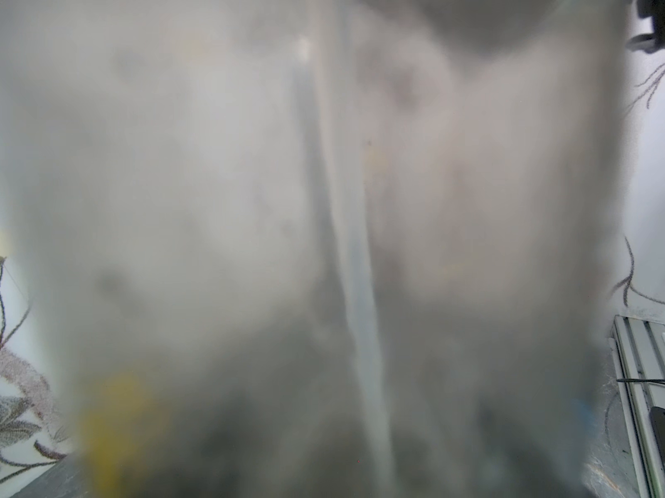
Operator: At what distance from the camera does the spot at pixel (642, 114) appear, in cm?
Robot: 38.6
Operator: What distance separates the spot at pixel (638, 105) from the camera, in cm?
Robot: 38.4
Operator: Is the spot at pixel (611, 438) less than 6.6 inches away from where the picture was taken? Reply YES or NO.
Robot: NO
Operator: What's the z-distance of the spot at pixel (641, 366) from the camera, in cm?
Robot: 40.0
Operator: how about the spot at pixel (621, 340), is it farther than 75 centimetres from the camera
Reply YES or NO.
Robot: NO
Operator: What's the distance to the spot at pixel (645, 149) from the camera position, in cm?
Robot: 39.6
